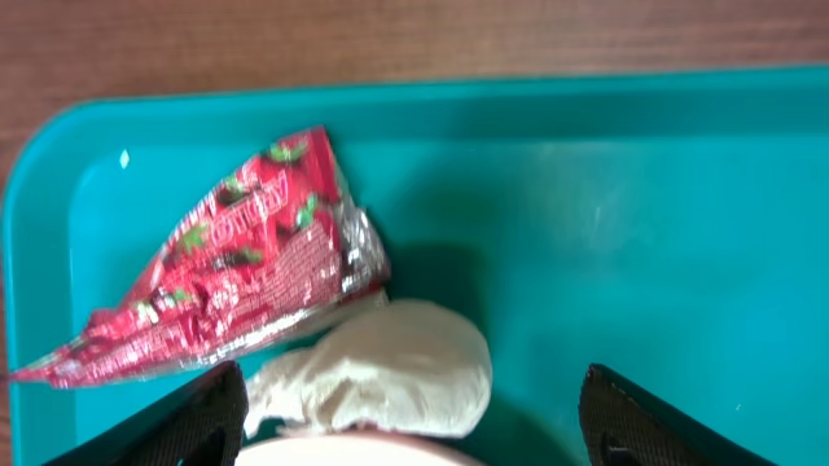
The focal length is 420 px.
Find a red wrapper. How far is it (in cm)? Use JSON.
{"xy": [272, 253], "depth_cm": 14.0}
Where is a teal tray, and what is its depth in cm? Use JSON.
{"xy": [597, 206], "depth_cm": 14.1}
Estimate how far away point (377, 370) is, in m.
0.121
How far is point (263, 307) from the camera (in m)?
0.140
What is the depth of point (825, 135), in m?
0.128
